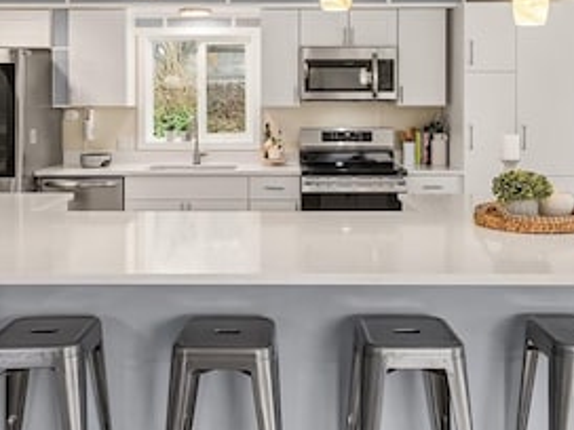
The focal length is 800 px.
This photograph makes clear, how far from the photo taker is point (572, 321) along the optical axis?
2.44m

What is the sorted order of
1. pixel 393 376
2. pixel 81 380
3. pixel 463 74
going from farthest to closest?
pixel 463 74
pixel 393 376
pixel 81 380

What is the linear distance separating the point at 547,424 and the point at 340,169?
3.28 metres

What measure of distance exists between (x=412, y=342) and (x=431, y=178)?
3.59 m

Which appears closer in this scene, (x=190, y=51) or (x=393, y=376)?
(x=393, y=376)

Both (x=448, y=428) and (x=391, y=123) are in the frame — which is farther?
(x=391, y=123)

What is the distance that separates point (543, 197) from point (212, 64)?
12.4 feet

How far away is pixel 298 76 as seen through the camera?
5.71 meters

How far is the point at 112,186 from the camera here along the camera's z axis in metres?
5.63

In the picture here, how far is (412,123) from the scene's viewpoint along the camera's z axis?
614 centimetres

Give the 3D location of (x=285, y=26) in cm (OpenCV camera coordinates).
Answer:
(-1, -136, 568)

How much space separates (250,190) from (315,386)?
10.2 ft

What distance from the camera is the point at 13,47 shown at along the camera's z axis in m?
5.64

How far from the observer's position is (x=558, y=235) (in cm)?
270

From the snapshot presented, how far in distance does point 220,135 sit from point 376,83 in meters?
1.30

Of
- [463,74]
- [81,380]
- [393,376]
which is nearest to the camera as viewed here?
[81,380]

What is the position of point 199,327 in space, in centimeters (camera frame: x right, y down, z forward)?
(-26, 33, 239)

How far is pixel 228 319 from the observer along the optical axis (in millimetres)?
2484

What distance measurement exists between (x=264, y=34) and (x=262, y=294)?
3.45 meters

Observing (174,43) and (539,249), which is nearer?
(539,249)

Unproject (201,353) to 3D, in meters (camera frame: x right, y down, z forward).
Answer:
(-0.23, 0.37, 2.18)

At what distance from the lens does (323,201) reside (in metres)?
5.64

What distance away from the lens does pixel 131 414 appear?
2638mm
